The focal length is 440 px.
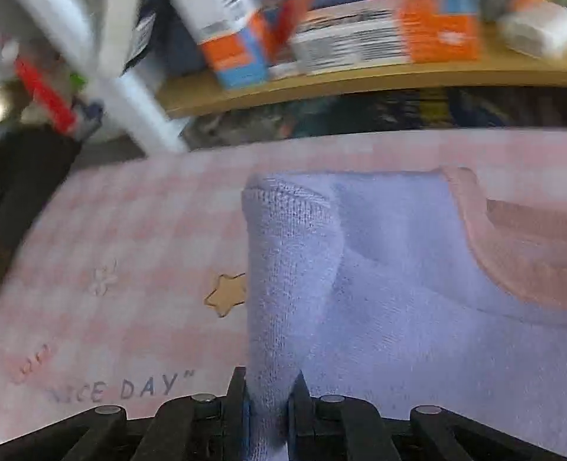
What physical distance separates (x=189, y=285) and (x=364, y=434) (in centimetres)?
25.6

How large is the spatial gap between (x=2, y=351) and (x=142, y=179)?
23.1cm

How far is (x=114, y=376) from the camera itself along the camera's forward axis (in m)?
0.29

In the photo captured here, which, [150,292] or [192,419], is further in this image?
[150,292]

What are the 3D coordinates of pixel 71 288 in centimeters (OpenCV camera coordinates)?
(-19.9, 5.1, 37.8)

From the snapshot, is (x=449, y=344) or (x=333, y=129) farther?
(x=333, y=129)

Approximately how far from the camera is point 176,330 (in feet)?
0.97

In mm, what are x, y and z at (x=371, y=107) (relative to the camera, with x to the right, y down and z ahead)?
(89, -125, 429)

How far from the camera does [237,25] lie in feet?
1.13

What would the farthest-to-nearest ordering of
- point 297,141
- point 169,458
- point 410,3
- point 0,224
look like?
point 0,224, point 297,141, point 410,3, point 169,458

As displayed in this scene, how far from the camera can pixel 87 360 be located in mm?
311

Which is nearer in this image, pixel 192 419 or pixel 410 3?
pixel 192 419

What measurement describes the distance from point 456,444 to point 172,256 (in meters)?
0.30

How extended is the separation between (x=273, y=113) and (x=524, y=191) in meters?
0.28

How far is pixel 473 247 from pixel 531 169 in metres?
0.09

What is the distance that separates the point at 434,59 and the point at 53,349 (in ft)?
1.28

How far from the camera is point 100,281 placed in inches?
14.30

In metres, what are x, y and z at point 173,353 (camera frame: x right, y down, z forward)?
(-0.074, 0.082, 0.284)

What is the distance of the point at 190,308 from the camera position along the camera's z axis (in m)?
0.30

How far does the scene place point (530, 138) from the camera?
276 mm

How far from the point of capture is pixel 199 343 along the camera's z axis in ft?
0.92

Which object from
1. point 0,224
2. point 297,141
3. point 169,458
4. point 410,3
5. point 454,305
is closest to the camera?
point 169,458

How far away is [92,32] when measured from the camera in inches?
13.90
